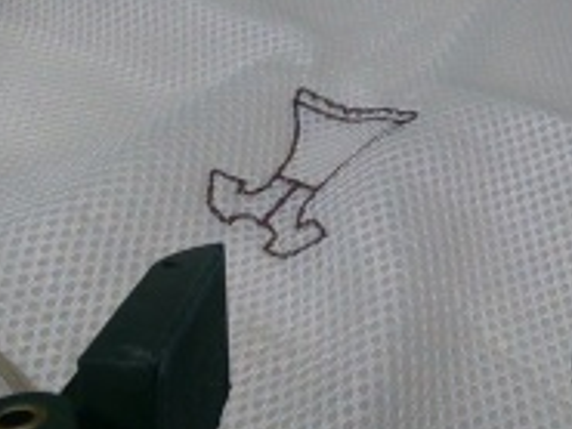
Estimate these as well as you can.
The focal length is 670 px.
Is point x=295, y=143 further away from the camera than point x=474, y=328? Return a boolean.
True

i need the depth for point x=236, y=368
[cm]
18.1 cm or so.

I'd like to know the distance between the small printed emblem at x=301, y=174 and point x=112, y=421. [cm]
approx 16.1 cm

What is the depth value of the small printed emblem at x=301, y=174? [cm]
That's 22.6 cm.

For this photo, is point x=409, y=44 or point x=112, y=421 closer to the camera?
Point x=112, y=421 is closest.

